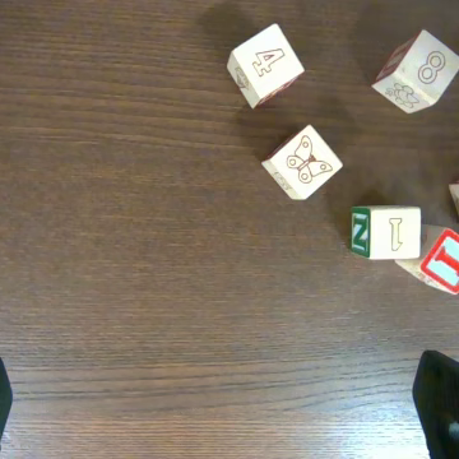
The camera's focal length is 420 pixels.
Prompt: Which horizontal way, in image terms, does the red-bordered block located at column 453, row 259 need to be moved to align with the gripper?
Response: Left

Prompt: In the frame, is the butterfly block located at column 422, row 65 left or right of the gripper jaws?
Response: Right

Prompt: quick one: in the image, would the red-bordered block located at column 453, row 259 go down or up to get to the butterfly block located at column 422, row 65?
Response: Up

